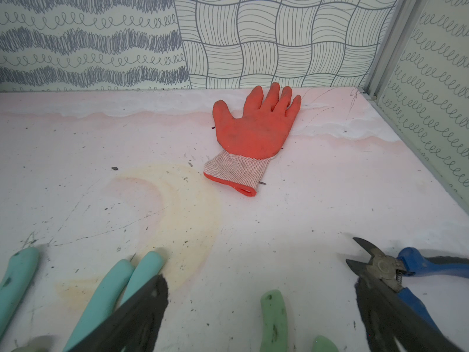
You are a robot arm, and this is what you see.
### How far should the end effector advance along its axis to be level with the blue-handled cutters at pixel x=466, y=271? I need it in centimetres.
5.0 centimetres

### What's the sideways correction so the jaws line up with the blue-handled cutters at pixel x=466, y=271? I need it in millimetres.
right 172 millimetres

